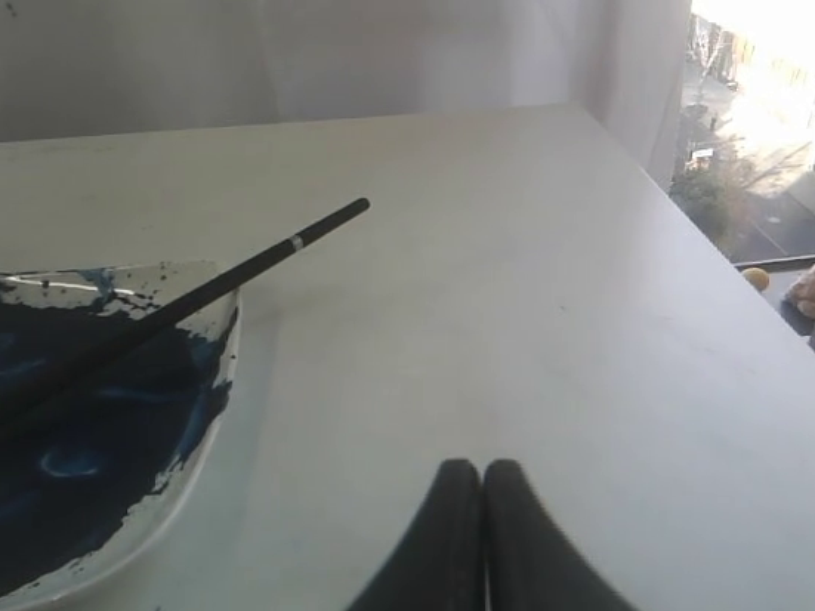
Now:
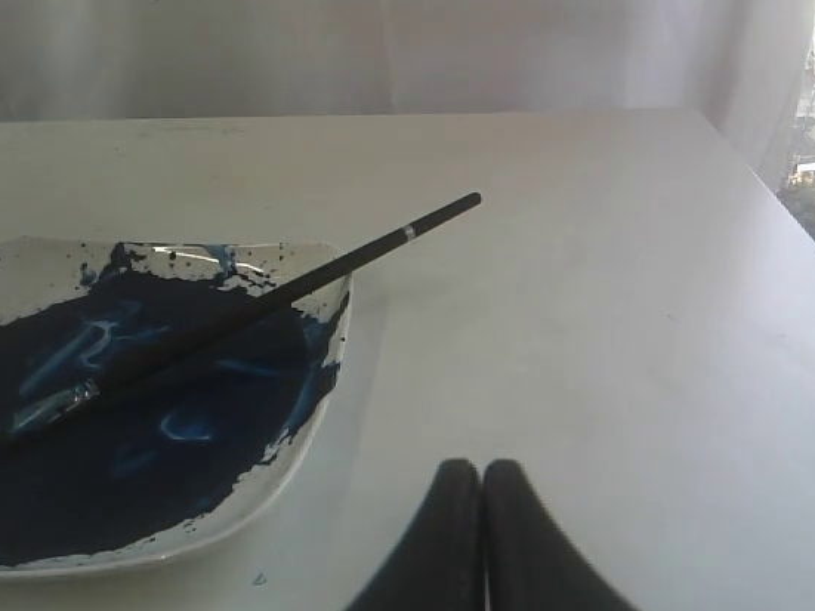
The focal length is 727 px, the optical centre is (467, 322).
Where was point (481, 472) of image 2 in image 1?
on the gripper
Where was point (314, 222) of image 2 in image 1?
[201, 239]
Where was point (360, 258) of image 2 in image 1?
[247, 272]
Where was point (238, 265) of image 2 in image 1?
[117, 289]
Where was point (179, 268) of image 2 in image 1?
[54, 296]
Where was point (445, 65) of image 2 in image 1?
[333, 71]
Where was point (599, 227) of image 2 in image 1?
[492, 225]
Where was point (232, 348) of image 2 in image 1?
[116, 376]
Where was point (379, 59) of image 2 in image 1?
[264, 68]
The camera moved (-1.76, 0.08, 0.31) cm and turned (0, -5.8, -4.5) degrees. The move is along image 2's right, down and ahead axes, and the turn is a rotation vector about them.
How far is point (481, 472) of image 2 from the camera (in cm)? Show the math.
Same point in image 1: it moves with the camera, so can't triangulate
Depth ≈ 11.0 cm
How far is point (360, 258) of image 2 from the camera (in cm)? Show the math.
Same point in image 1: (247, 272)
Lens distortion: small
Without the rotation = (247, 272) rotated by (0, 5.8, 4.5) degrees = (330, 259)
Shift in x = 330 - 360 = -30 px
Pixels from centre = 330 - 467 = -137 px
Depth = (focal length * move right - pixels from centre * move ahead) / shift = (727 * (-1.76) - (-137) * 0.31) / (-30) = (-1279.52 - (-42.47)) / (-30) = -1237.05 / (-30) = 41.2 cm
